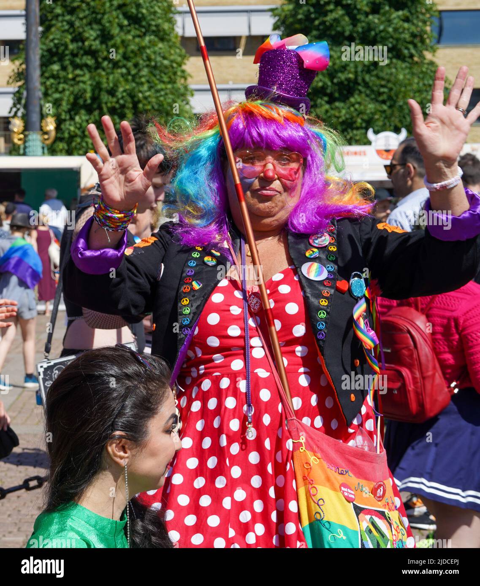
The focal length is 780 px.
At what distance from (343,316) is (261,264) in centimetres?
31

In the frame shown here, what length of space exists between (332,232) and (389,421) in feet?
5.44

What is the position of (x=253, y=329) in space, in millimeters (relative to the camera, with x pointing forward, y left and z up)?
(2285, -39, -109)

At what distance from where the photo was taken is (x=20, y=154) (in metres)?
17.5

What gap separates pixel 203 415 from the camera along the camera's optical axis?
2.30 meters

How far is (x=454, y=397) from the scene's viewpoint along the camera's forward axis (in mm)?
3209

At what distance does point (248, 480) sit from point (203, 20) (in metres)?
25.3

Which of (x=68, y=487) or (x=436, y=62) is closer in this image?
(x=68, y=487)

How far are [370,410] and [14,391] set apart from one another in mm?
5713

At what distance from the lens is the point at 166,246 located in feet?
8.10

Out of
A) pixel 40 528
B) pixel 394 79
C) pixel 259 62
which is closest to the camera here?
pixel 40 528

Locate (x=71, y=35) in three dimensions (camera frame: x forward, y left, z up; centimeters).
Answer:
(1708, 371, 568)

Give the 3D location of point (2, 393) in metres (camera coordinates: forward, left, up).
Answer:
(7.00, 2.14, -0.91)

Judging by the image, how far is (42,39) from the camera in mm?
17234

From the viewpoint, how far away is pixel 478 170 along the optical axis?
4254 millimetres

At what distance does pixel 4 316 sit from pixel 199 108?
3.54ft

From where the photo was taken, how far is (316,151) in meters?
2.51

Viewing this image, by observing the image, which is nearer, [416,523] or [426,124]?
[426,124]

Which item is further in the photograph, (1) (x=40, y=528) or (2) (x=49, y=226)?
(2) (x=49, y=226)

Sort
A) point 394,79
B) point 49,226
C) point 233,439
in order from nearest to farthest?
point 233,439 < point 49,226 < point 394,79

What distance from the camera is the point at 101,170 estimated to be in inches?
84.4

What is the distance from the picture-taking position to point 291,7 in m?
19.9

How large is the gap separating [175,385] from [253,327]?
12.1 inches
